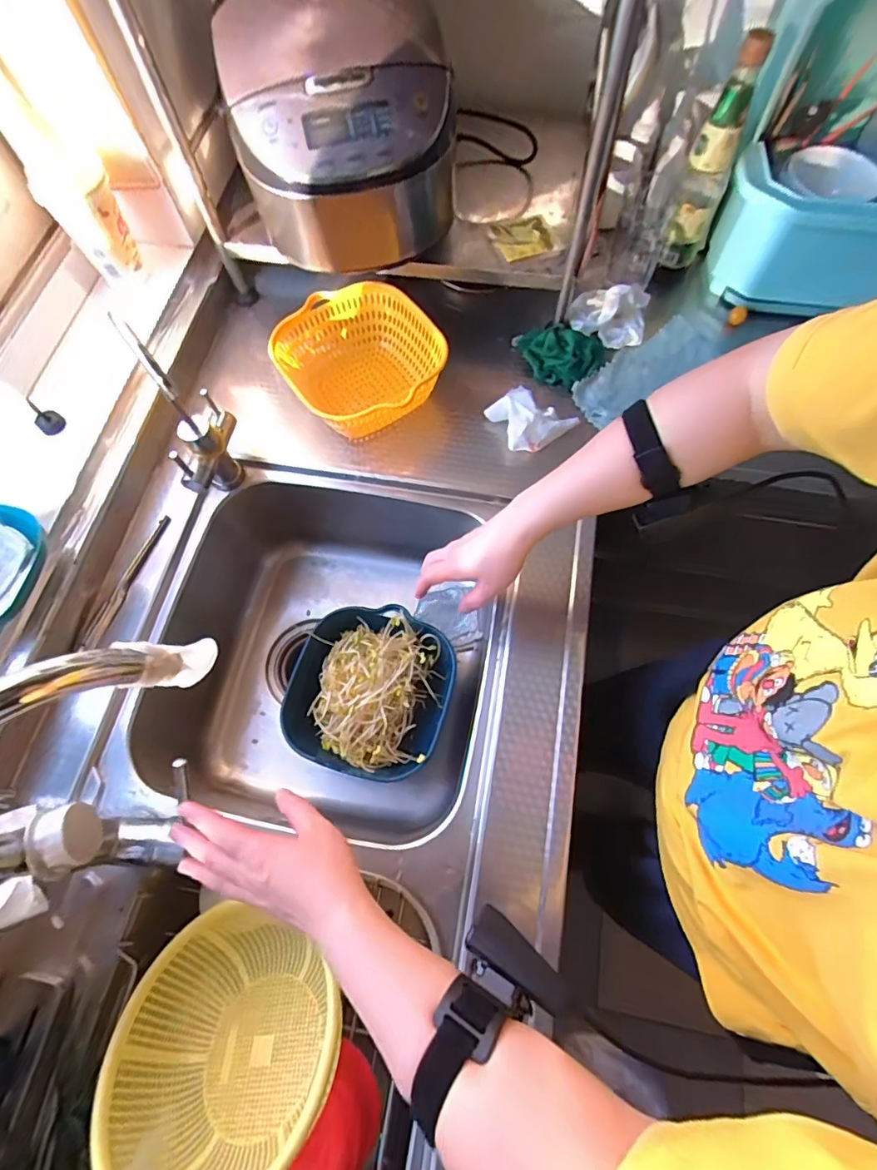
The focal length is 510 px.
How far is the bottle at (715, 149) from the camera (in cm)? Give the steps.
Endpoints: (752, 29), (676, 271)
Real size: about 32.6 cm
Apparent size = sqrt((752 - 676)^2 + (271 - 29)^2) = 254 px
Distance = focal length * real size / apparent size = 510 * 32.6 / 254 = 65.5 cm
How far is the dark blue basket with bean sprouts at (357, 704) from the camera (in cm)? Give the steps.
Endpoints: (389, 604), (389, 781)
Real size: about 24.2 cm
Apparent size = 781 - 604 = 177 px
Distance = focal length * real size / apparent size = 510 * 24.2 / 177 = 69.7 cm
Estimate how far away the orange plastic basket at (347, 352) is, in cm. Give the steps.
Endpoints: (308, 297), (413, 411)
Real size: about 20.7 cm
Apparent size = sqrt((413 - 308)^2 + (411 - 297)^2) = 155 px
Distance = focal length * real size / apparent size = 510 * 20.7 / 155 = 68.1 cm
